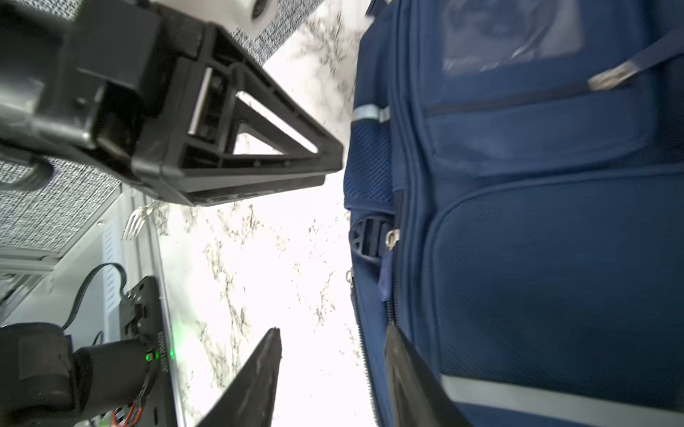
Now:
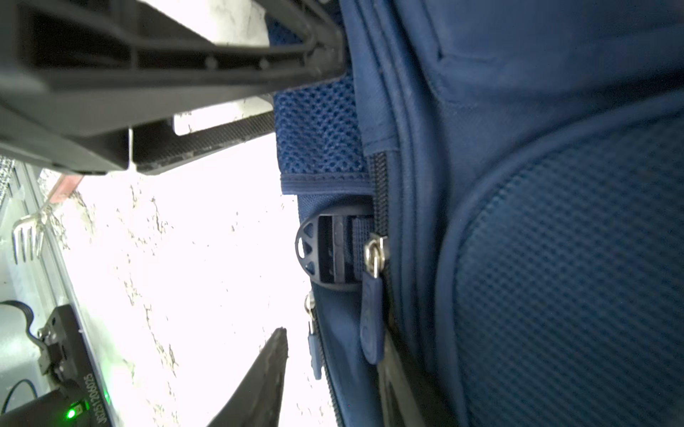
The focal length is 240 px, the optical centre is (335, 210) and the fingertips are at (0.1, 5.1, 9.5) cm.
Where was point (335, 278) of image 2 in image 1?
[370, 252]
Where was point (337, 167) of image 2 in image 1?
[377, 196]
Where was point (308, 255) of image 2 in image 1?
[356, 239]
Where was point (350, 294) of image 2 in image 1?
[375, 264]
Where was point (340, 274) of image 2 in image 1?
[373, 251]
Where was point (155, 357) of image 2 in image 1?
[227, 319]
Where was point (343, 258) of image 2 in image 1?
[376, 242]
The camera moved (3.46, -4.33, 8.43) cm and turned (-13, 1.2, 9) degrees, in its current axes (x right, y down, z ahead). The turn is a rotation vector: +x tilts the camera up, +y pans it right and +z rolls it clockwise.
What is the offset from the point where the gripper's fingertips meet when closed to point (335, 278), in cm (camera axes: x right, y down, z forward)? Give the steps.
Match in image 1: (370, 252)
Lens distortion: small
Without the rotation = (370, 252) rotated by (13, -1.2, -9) degrees = (366, 192)
Parallax in y = 192 - 278 = -86 px
Pixels from centre = 192 - 210 = -18 px
Depth = (focal length * move down - pixels from centre * move ahead) / parallax = (240 * (-4.33) - (-18) * 8.43) / (-86) = (-1039.2 - (-151.74)) / (-86) = -887.46 / (-86) = 10.3 cm
Right of the camera: about 0.0 cm
Down from the camera: about 2.7 cm
From the fingertips = (right, down, depth) - fingertips = (0.0, 2.7, 10.3) - (0.1, 5.1, 9.5) = (-0.1, -2.4, 0.8) cm
Would closing now pinch that exact spot? no
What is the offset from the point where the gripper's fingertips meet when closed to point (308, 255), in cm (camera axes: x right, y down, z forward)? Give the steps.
Match in image 1: (356, 239)
Lens distortion: small
Without the rotation = (356, 239) rotated by (13, -1.2, -9) degrees = (351, 181)
Parallax in y = 181 - 255 = -74 px
Pixels from centre = 181 - 210 = -29 px
Depth = (focal length * move down - pixels from centre * move ahead) / parallax = (240 * (-4.33) - (-29) * 8.43) / (-74) = (-1039.2 - (-244.47)) / (-74) = -794.73 / (-74) = 10.7 cm
Right of the camera = (x - centre x) * depth / focal length = (308 - 335) * 10.7 / 240 = -1.2 cm
Down from the camera = (y - centre y) * depth / focal length = (255 - 210) * 10.7 / 240 = 2.0 cm
From the fingertips = (right, down, depth) - fingertips = (-1.2, 2.0, 10.7) - (0.1, 5.1, 9.5) = (-1.3, -3.1, 1.2) cm
Would closing now pinch that exact spot? no
